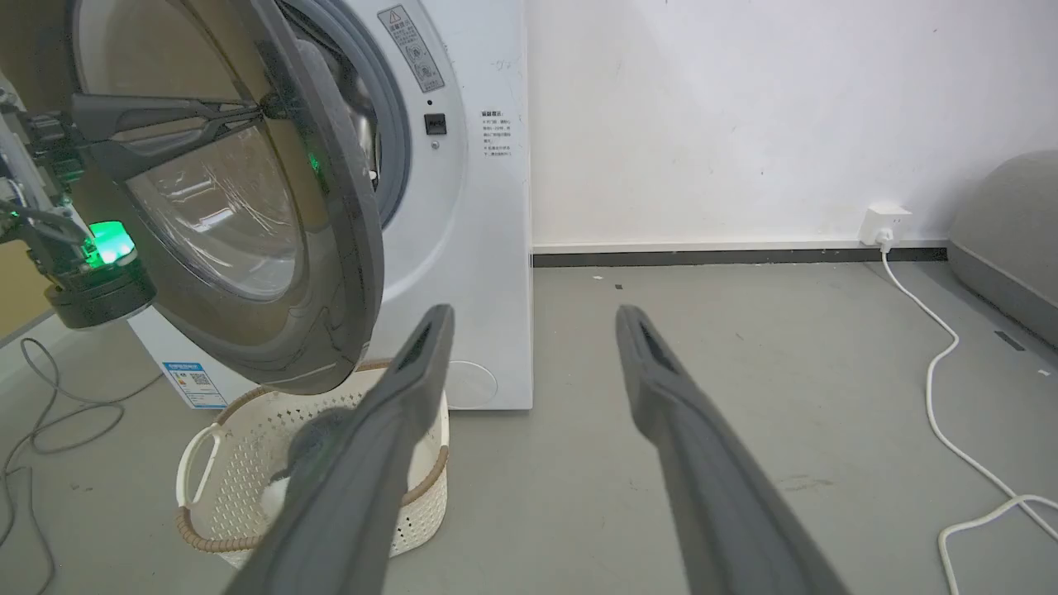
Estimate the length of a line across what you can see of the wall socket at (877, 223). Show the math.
Physical size ≈ 9.9 cm
Opposite edges: (864, 218), (903, 233)
Size in the image = √((903 - 864)² + (233 - 218)²) = 42 px
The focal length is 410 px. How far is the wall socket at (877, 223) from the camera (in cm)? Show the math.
Depth = focal length × physical size / size in the image = 410 × 9.9 / 42 = 96.6 cm
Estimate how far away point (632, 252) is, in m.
1.07
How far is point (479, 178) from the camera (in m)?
0.45
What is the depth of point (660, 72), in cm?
84.0
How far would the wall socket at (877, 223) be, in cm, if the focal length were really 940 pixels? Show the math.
Depth = focal length × physical size / size in the image = 940 × 9.9 / 42 = 221.6 cm
